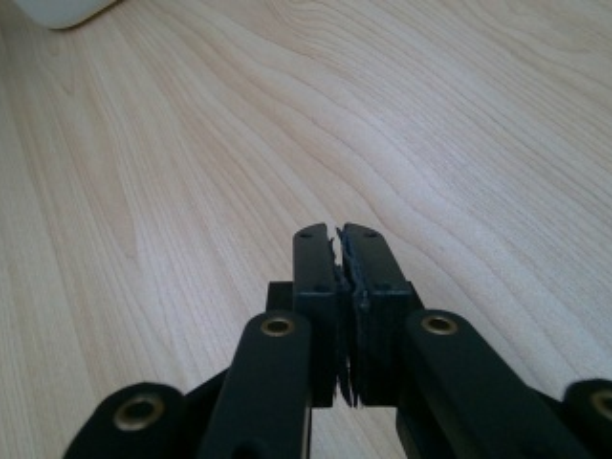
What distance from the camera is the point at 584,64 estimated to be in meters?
0.194

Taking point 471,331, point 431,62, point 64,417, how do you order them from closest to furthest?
1. point 471,331
2. point 64,417
3. point 431,62

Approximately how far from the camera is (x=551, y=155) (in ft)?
0.585

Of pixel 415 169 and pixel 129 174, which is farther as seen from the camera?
pixel 129 174

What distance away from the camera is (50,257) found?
0.215m

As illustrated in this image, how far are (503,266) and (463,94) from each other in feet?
0.290

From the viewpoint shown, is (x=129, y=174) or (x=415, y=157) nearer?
(x=415, y=157)

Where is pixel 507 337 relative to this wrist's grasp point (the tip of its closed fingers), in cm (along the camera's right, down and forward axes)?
(6.7, 3.3, 4.0)

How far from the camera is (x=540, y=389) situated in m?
0.143

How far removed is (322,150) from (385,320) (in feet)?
0.466

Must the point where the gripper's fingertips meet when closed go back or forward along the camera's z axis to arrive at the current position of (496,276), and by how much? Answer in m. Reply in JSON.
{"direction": "forward", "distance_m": 0.050}

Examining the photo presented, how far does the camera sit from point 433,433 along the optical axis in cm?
6.3

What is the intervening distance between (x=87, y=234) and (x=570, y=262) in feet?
0.734

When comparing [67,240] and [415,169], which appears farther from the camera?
[67,240]

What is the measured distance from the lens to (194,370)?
0.172m

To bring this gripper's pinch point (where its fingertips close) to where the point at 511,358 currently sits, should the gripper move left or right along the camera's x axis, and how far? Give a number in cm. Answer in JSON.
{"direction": "right", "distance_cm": 6.6}

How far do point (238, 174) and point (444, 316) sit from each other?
0.156 m

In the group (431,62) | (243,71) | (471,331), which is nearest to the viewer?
(471,331)

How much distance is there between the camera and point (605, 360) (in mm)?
143

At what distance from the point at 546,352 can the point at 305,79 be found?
0.173 m

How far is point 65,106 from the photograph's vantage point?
26.5cm

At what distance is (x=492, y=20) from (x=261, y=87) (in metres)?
0.127

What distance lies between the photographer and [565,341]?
14.8cm

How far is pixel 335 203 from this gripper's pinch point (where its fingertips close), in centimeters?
8.1

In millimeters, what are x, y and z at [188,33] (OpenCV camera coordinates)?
(-77, -128, 269)

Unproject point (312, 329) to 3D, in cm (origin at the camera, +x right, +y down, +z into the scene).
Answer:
(0.1, 1.9, 7.7)

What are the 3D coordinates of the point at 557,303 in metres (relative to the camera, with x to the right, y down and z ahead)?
(0.093, 0.027, 0.154)
